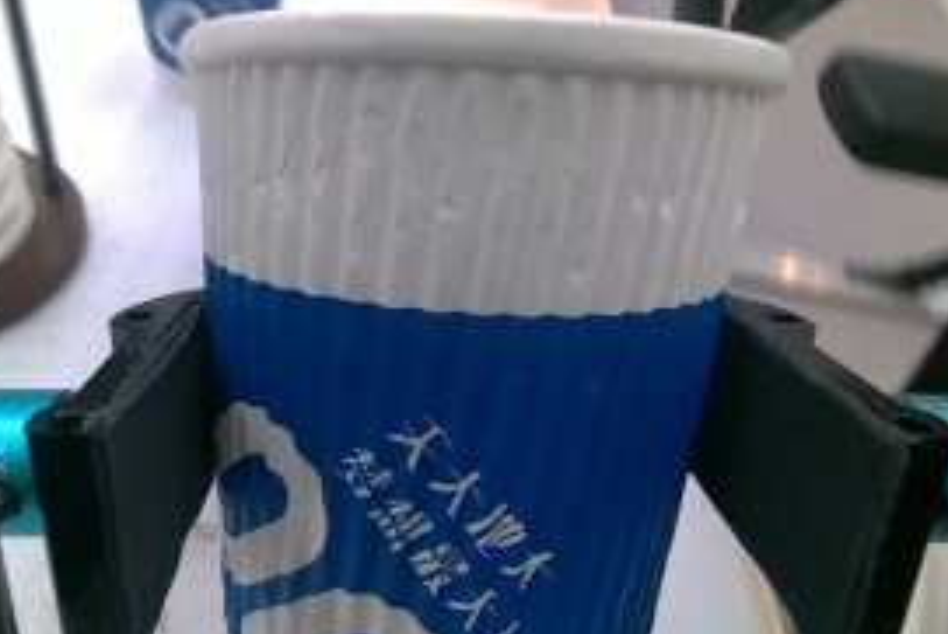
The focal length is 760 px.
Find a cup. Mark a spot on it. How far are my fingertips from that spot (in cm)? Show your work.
Where the fingertips would meet: at (451, 377), depth ≈ 11.2 cm
Cup: at (477, 169), depth ≈ 6.4 cm
Ahead = object depth − fingertip depth = 6.4 − 11.2 = -4.8 cm
Right of the fingertips ≈ -0.2 cm
Down from the fingertips ≈ -2.0 cm
Total distance = √(ahead² + right² + down²) = √((-4.8)² + (-0.2)² + (-2.0)²) = 5.2 cm
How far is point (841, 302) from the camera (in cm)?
122.2
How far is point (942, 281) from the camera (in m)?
1.26
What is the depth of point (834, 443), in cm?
7.0
